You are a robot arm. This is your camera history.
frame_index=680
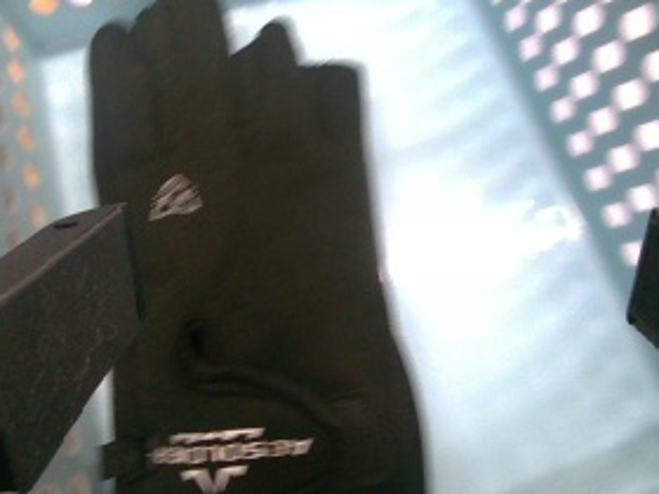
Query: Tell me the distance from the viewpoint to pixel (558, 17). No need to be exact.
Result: 18 centimeters.
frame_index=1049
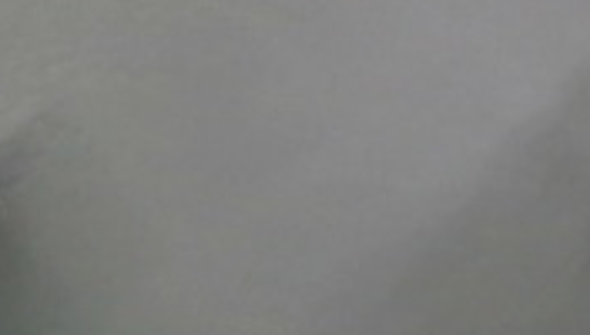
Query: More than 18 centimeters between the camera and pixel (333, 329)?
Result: No.
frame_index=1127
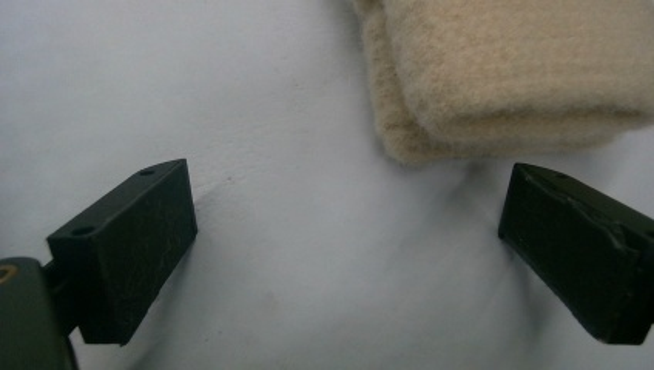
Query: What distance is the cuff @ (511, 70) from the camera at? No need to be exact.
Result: 8 centimeters.
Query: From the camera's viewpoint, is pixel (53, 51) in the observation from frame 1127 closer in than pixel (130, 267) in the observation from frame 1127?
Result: No.
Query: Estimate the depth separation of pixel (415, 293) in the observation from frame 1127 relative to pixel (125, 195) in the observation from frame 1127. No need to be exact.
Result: 2 centimeters.
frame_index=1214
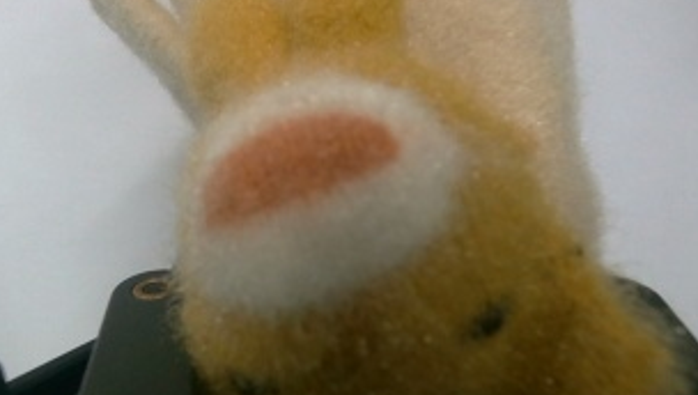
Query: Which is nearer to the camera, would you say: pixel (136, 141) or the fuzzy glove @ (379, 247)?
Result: The fuzzy glove @ (379, 247).
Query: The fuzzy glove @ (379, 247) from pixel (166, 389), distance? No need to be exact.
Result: 3 centimeters.
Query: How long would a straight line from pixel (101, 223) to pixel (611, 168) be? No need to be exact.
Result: 18 centimeters.
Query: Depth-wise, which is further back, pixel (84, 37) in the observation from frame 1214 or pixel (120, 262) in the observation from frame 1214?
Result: Pixel (84, 37) in the observation from frame 1214.
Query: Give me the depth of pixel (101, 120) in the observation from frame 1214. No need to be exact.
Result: 18 centimeters.
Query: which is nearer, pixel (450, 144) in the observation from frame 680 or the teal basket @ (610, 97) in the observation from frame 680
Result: The teal basket @ (610, 97) in the observation from frame 680.
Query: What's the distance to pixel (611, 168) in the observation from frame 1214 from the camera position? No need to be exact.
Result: 18 centimeters.
